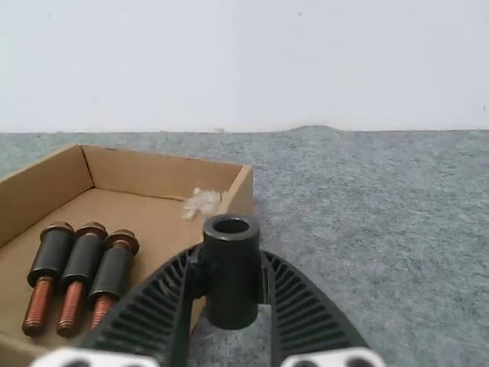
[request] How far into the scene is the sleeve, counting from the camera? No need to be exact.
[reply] Roughly 11cm from the viewpoint.
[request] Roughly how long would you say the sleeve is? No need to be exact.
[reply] Maybe 4cm.
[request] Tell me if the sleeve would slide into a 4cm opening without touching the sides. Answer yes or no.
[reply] Yes
